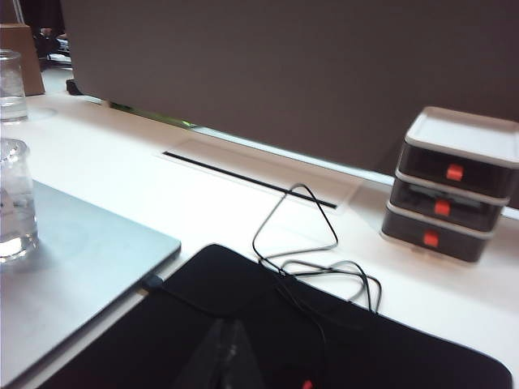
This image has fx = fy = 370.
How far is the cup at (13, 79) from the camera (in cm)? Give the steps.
Real size: about 15.4 cm
Opposite edges: (13, 51), (13, 121)
Size in pixels = 121 - 51 = 70 px
Depth = focal length * real size / size in pixels = 370 * 15.4 / 70 = 81.4 cm
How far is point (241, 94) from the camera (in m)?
0.74
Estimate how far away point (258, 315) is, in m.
0.39
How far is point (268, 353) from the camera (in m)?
0.35
